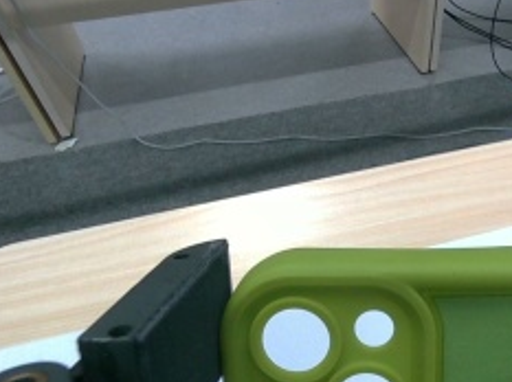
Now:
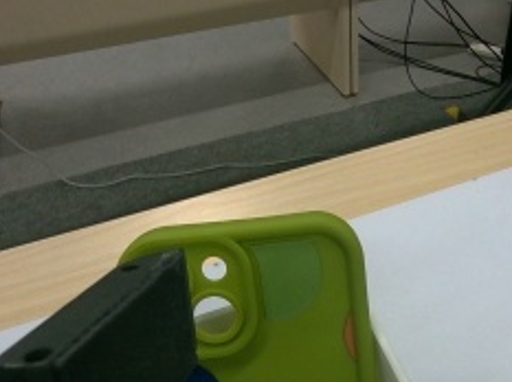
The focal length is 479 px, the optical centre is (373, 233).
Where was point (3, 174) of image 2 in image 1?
[82, 128]
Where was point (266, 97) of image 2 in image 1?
[340, 68]
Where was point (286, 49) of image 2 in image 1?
[364, 19]
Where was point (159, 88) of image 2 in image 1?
[234, 52]
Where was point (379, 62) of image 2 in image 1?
[460, 39]
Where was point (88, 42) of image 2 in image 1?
[171, 1]
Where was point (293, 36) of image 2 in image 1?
[372, 5]
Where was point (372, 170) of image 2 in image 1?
[487, 172]
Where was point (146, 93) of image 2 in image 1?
[221, 56]
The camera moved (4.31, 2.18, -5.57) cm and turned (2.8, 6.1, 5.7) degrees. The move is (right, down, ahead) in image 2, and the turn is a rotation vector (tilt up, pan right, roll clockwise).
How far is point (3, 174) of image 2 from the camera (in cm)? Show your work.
In image 1: (82, 128)
Lens distortion: small
With the camera's turn undone = (82, 128) rotated by (-2.8, -6.1, -5.7) degrees = (1, 179)
Parallax in y = 179 - 174 = 5 px, too small to triangulate
Depth ≈ 142.0 cm
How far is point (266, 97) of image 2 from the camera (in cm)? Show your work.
In image 1: (340, 68)
Lens distortion: small
With the camera's turn undone = (340, 68) rotated by (-2.8, -6.1, -5.7) degrees = (274, 98)
Parallax in x = 274 - 266 = 8 px, too small to triangulate
Depth ≈ 174.8 cm
